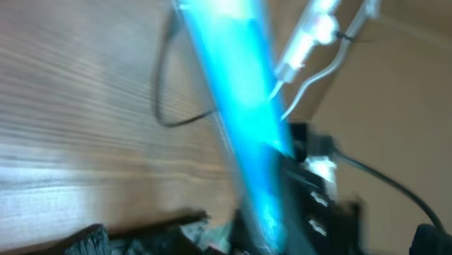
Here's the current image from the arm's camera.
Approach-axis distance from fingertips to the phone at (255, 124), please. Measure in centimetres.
7.7cm
